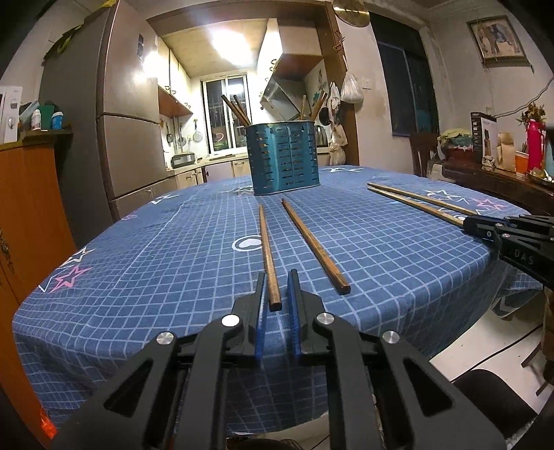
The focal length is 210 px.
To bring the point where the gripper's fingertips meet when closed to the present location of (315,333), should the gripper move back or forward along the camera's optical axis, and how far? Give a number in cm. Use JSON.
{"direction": "back", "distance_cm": 5.5}

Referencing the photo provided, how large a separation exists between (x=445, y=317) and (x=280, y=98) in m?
2.722

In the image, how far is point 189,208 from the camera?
0.400 meters

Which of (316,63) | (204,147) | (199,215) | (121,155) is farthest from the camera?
(204,147)

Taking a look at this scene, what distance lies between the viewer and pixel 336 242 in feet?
0.609

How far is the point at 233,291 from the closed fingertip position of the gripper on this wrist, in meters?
0.031

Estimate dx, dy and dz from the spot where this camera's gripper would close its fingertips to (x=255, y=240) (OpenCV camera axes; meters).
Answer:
(-0.023, -0.023, 0.082)

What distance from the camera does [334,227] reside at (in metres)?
0.219

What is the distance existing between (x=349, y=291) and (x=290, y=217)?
0.162 m

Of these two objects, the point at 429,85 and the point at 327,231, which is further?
the point at 429,85

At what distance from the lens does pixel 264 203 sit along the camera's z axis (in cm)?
35.8

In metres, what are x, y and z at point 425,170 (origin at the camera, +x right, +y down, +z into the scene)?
(1.310, -0.523, 1.506)

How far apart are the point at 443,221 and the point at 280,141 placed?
314 mm

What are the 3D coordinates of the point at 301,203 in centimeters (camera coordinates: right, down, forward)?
(3.5, -3.9, 32.2)

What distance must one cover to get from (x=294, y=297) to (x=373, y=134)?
1.663 m

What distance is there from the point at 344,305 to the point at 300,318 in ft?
0.128

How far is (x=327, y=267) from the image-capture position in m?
0.141

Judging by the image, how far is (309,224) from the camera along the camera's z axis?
9.20 inches

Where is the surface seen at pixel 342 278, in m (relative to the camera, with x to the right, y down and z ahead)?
(0.040, 0.030, 0.125)

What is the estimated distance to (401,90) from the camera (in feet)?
4.494

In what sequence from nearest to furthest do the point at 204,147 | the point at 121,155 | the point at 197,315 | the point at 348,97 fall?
the point at 197,315 → the point at 121,155 → the point at 348,97 → the point at 204,147

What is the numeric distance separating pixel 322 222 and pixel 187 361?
20.1 centimetres

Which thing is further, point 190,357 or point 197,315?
point 197,315

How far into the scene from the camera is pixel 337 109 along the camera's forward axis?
136.0cm

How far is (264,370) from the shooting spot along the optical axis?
89 mm

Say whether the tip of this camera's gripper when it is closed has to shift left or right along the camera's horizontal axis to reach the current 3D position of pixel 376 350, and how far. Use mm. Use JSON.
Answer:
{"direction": "right", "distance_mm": 37}

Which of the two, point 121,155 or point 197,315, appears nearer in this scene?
point 197,315
